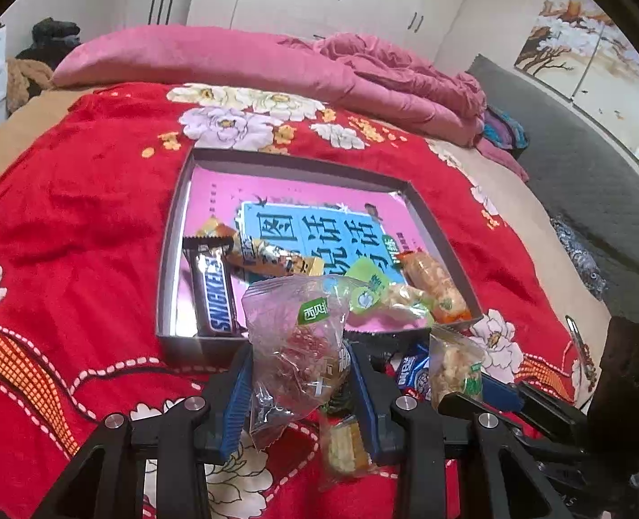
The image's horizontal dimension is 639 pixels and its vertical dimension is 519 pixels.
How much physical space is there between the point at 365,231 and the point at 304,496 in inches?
10.73

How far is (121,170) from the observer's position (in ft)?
0.819

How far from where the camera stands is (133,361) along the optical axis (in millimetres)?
143

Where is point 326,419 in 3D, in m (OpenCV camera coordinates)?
(0.007, 0.113, 0.175)

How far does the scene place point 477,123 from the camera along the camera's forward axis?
1.023 m

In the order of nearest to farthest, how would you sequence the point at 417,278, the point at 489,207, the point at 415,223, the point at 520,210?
the point at 417,278 < the point at 415,223 < the point at 489,207 < the point at 520,210

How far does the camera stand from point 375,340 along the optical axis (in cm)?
19.1

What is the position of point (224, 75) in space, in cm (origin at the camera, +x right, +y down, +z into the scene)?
(-19.7, -40.3, 48.0)

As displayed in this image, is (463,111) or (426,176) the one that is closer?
(426,176)

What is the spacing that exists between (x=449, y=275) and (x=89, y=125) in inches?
21.96

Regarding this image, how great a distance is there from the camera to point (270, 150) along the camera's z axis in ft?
1.216

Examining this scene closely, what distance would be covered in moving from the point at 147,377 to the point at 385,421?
153mm

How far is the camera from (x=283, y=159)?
323 millimetres

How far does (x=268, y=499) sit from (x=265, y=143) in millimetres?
403

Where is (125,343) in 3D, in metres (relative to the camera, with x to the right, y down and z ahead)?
(-0.131, 0.055, 0.148)

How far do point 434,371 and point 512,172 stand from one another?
150.4cm

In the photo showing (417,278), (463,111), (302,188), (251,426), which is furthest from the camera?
(463,111)

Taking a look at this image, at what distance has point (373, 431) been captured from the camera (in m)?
0.067

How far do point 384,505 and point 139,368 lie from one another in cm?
19.9

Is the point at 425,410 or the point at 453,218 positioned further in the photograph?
the point at 453,218

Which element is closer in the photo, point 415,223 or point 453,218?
point 415,223

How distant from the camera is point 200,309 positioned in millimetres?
177

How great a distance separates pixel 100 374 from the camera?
0.126 meters
